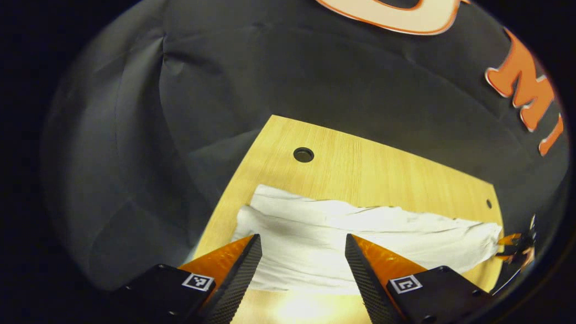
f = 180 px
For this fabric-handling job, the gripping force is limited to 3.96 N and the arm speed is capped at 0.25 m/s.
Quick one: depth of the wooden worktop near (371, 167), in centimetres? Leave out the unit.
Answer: 46.5
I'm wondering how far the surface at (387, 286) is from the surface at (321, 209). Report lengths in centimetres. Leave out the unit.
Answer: 32.1
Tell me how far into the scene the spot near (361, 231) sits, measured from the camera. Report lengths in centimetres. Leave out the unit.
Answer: 34.6
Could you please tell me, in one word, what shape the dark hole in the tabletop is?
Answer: Round
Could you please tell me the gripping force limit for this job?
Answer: 3.96 N
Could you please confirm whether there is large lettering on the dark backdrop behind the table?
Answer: Yes, there is large lettering.
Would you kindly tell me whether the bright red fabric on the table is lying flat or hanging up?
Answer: The fabric is actually white rather than red, and it is lying on the table.
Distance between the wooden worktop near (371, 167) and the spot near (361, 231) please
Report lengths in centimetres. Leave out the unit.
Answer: 21.3
